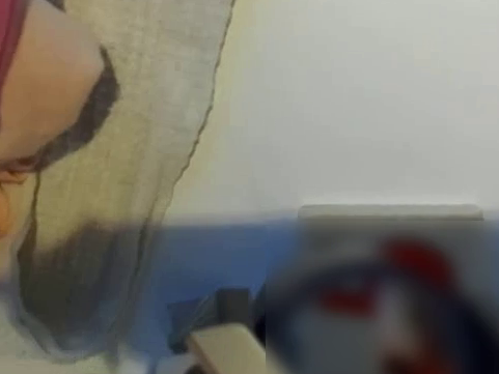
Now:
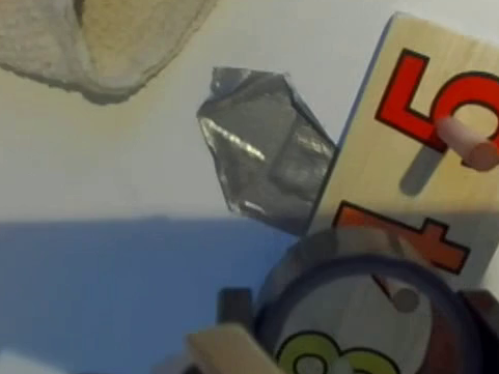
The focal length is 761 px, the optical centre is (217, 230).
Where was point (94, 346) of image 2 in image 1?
out of view
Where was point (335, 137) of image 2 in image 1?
hidden
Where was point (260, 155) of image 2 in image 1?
hidden
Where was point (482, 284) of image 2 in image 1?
out of view
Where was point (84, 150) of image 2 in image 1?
out of view
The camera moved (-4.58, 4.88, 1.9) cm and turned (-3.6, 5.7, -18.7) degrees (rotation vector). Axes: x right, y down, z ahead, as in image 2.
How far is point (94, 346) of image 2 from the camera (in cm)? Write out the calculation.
Same point in image 1: out of view, so can't triangulate
Depth by eye ~ 26.6 cm
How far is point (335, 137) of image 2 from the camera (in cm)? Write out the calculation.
Same point in image 1: hidden, so can't triangulate
Depth by eye ~ 23.5 cm
